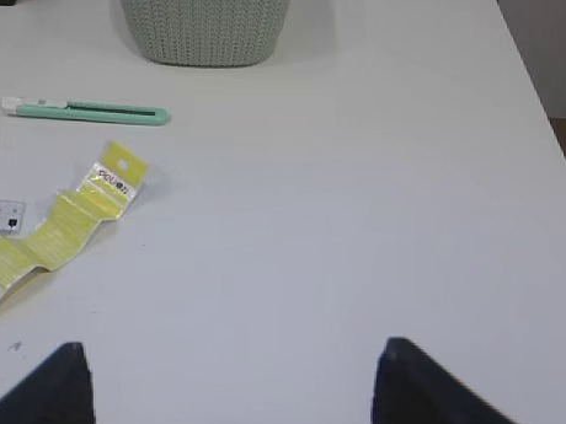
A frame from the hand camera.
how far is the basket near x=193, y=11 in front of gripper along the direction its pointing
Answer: About 407 millimeters, forward only.
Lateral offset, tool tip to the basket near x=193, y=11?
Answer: It comes to 21 millimeters to the left.
